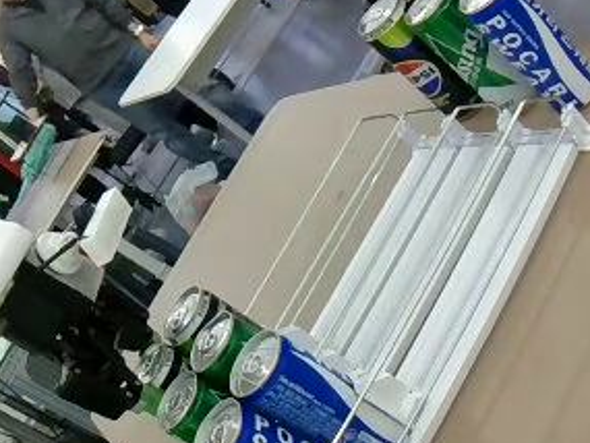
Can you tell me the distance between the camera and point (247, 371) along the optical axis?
19.37 inches

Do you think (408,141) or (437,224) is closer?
(437,224)

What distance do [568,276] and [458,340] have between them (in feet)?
0.321

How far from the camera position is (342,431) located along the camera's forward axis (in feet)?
1.626

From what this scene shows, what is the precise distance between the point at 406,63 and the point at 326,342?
27.7 cm

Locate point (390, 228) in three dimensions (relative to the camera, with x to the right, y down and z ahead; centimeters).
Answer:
(9.2, 0.6, 72.4)

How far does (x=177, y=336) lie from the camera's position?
0.605 meters

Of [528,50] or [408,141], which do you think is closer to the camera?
[528,50]

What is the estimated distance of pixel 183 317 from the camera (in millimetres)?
618

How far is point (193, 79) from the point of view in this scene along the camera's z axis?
81.19 inches

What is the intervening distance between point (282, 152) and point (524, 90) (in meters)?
0.479

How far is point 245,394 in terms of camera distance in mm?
476

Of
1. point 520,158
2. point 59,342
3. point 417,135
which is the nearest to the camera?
point 59,342

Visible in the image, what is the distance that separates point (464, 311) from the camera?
1.877ft

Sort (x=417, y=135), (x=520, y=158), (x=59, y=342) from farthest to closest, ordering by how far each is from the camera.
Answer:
(x=417, y=135)
(x=520, y=158)
(x=59, y=342)

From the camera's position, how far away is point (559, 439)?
440 millimetres

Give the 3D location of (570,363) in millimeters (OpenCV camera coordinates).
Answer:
(184, 89, 471)

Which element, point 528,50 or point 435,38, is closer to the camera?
point 528,50

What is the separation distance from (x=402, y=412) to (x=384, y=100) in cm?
47.5

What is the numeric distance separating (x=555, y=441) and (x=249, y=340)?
0.765ft

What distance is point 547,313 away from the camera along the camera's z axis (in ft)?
1.688

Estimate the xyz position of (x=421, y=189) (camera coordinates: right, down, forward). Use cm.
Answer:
(12.2, -3.2, 72.3)

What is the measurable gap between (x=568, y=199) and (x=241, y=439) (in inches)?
12.22
